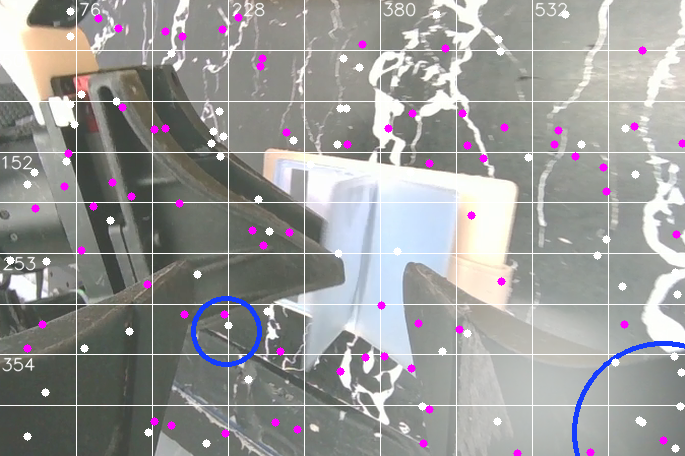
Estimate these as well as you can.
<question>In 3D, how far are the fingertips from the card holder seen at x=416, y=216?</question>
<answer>4.1 in</answer>
